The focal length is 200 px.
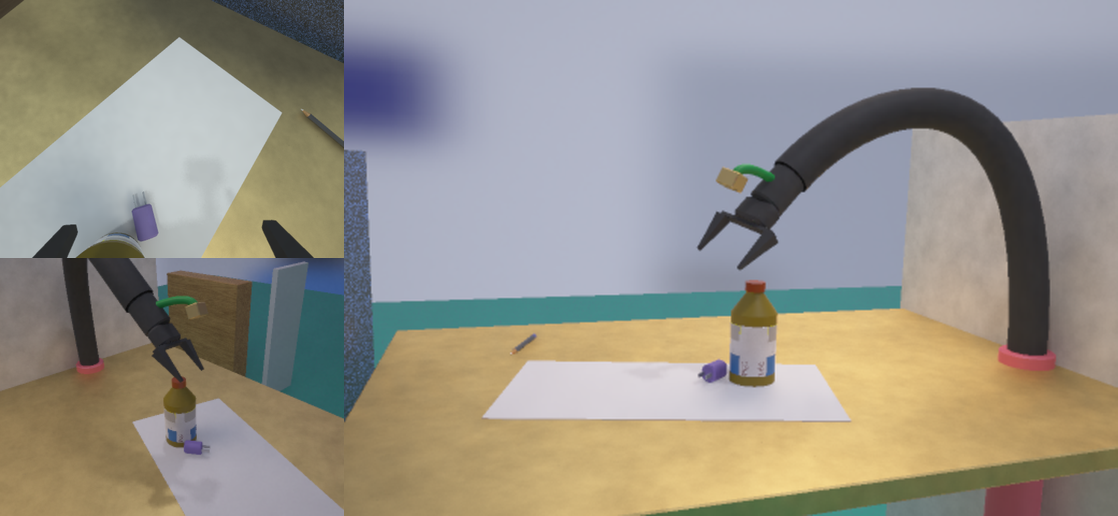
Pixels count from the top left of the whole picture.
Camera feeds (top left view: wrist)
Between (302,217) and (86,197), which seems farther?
(302,217)

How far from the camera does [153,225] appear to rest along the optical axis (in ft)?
0.765

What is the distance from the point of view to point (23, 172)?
0.817 feet

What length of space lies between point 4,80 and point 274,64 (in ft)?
1.565

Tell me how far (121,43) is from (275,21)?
0.377m

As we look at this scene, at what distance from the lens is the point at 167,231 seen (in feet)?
0.839

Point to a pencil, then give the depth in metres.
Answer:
(324, 128), 0.370 metres

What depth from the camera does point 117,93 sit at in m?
0.319

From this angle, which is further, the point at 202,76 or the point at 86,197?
the point at 202,76

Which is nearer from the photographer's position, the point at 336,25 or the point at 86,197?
the point at 86,197

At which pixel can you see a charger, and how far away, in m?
(144,221), 0.231 m

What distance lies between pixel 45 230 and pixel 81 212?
40 mm

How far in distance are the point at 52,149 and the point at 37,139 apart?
2.6 centimetres

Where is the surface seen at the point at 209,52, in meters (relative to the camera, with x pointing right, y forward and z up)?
(0.073, 0.397, 0.149)

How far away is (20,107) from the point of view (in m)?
0.282

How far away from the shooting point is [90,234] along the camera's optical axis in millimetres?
238

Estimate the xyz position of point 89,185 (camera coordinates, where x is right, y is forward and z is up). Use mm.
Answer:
(-105, 259, -73)

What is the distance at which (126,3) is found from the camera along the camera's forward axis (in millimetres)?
404

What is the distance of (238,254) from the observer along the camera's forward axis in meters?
0.264
